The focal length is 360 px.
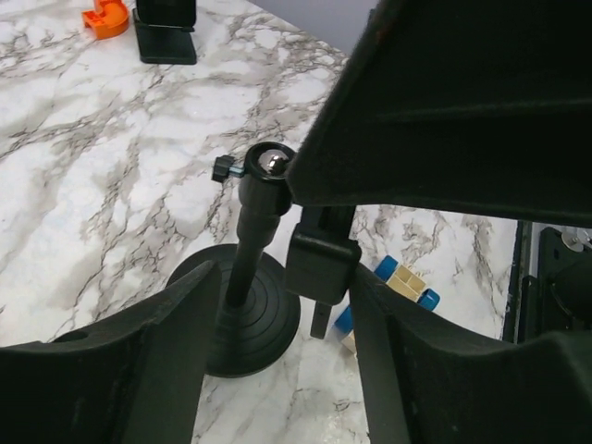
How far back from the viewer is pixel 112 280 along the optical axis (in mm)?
290

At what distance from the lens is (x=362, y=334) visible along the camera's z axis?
4.64 inches

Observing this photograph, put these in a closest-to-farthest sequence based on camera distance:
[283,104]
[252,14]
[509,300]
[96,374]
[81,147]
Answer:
1. [96,374]
2. [81,147]
3. [509,300]
4. [283,104]
5. [252,14]

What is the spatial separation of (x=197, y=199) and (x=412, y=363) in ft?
1.03

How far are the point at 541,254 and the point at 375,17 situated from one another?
18.35 inches

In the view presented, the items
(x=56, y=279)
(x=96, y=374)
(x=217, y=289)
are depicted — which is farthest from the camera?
(x=56, y=279)

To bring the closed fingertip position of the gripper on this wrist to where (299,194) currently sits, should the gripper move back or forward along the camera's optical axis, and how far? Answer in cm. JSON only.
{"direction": "back", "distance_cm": 4.3}

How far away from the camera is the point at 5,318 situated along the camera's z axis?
25.6 cm

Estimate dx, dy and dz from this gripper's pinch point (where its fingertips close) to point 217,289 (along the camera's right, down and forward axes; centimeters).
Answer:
(-2.7, 0.8, 0.1)

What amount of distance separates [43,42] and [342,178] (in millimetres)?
497

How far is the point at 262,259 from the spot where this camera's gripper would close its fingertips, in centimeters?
17.0

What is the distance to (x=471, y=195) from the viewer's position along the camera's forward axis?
0.08m

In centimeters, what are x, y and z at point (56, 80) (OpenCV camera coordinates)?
(-26.6, -16.1, 39.5)

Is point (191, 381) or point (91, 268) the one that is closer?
point (191, 381)

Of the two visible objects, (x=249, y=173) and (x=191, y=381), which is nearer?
(x=191, y=381)

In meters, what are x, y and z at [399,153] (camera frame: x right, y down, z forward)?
(0.023, -0.017, 0.084)

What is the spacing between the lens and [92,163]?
13.67 inches

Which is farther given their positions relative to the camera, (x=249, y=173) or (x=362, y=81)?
(x=249, y=173)

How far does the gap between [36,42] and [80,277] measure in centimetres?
31.9

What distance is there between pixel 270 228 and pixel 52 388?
0.14 m

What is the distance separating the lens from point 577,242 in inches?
17.91

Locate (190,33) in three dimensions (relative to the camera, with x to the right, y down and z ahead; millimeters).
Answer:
(-153, -271, 506)

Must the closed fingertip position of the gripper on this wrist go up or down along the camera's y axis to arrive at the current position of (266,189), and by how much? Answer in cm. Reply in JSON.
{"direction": "up", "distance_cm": 3.5}

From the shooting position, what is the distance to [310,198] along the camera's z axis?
0.10 metres

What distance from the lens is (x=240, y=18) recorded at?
1.850 feet

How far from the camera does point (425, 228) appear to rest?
0.41 m

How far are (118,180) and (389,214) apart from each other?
0.28 m
